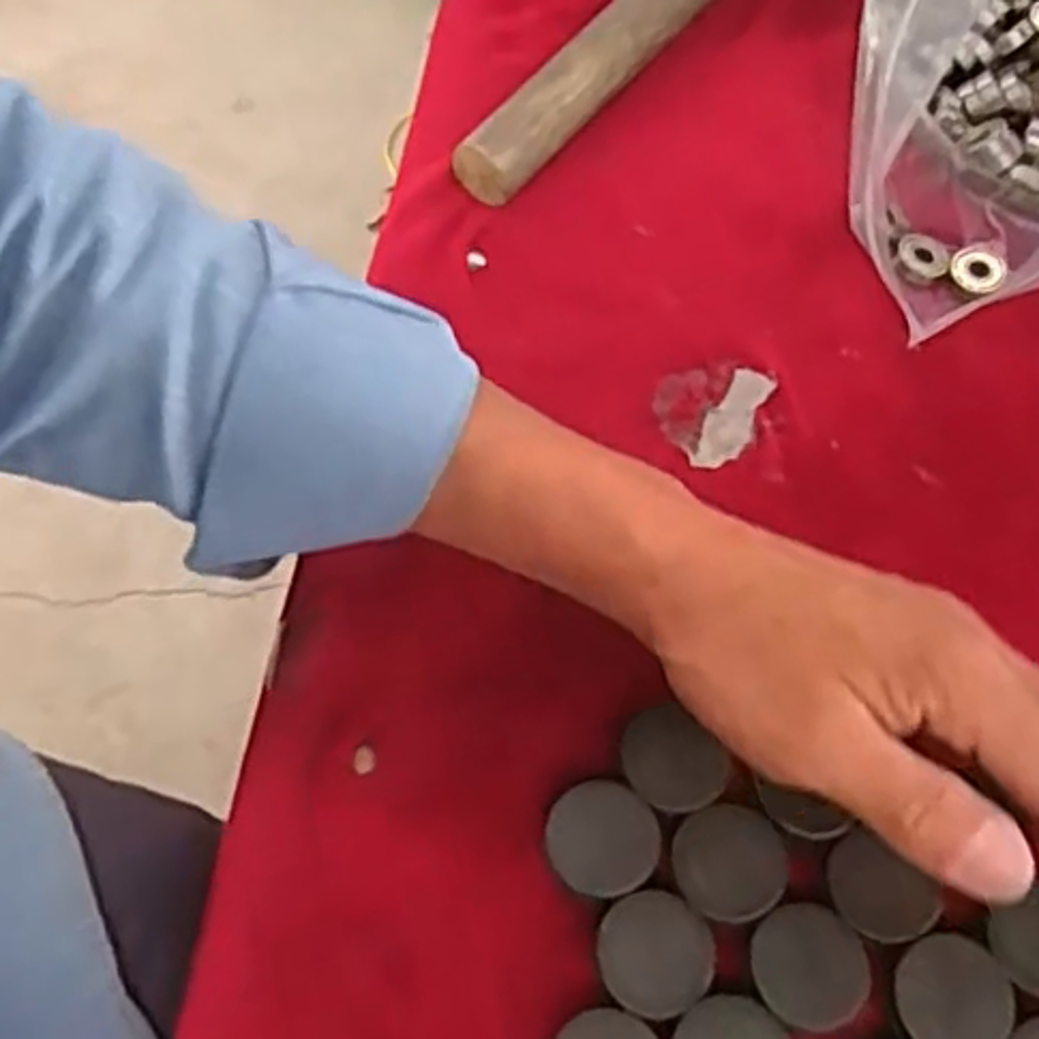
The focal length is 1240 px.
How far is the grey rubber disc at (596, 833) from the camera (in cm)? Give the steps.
Edges: (602, 779), (602, 902)
Physical span ≈ 3.7 cm
Apparent span = 902 − 779 = 123 px
Distance = focal length × physical span ÷ apparent span = 1240 × 3.7 ÷ 123 = 37.3 cm
